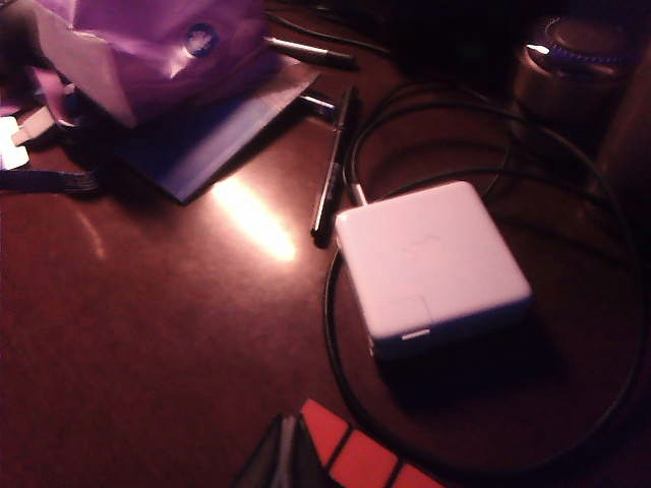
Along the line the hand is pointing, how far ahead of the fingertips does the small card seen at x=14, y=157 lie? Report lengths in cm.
25.8
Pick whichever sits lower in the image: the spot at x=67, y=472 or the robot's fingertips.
the spot at x=67, y=472
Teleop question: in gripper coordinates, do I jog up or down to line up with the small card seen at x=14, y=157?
down
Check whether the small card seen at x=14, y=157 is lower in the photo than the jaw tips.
no
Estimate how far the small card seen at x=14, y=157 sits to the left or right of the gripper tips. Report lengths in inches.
left 9.1
